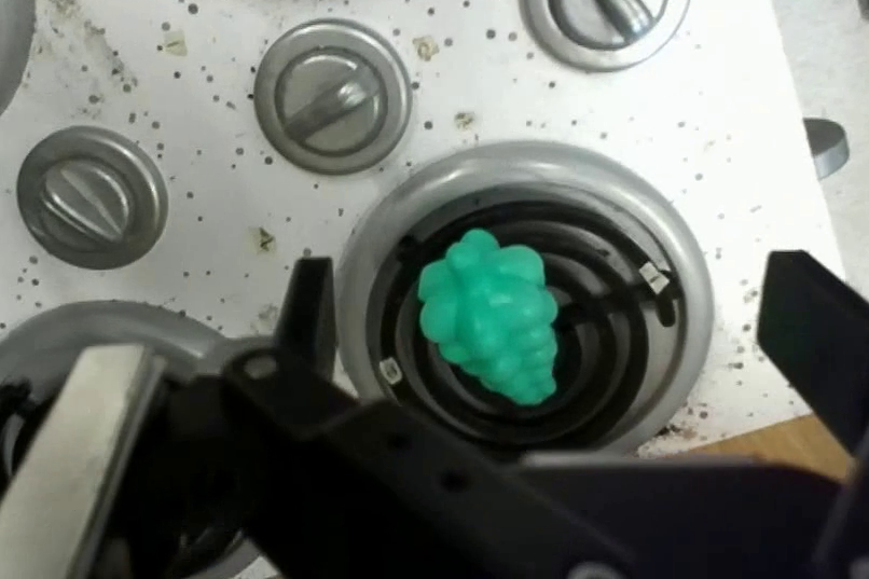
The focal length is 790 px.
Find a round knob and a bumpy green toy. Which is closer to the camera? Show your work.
Round knob: pixel (91, 183), depth ≈ 27.4 cm
Bumpy green toy: pixel (487, 313), depth ≈ 22.5 cm
Comparison: 22.5 < 27.4
Closer: bumpy green toy
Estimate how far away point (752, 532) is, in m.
0.09
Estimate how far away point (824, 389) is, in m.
0.14
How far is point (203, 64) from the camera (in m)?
0.27
